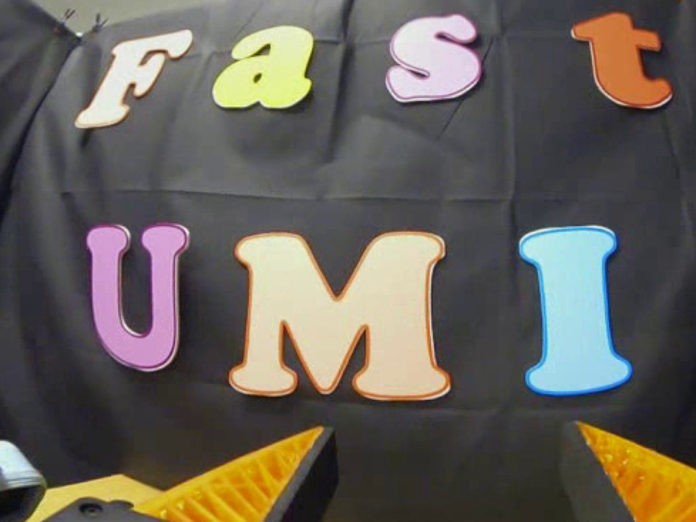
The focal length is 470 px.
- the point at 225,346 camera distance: 0.72 m
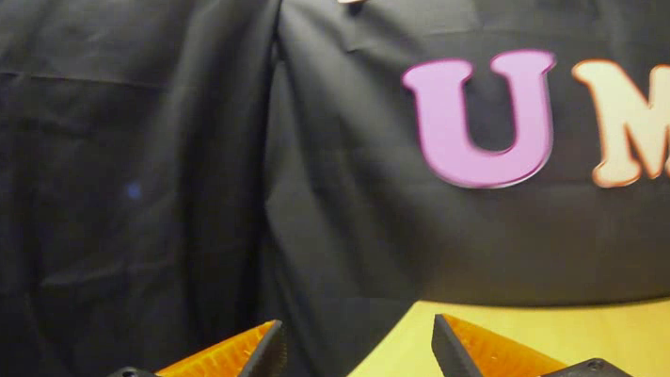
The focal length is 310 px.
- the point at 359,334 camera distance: 0.75 m
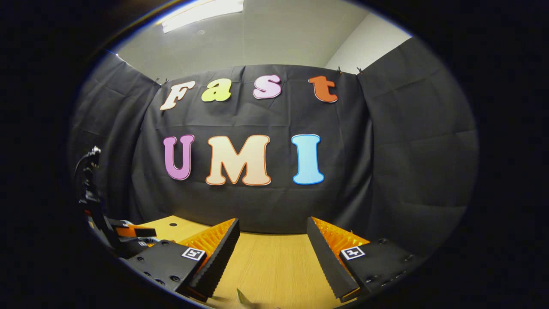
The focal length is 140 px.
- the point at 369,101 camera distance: 0.76 m
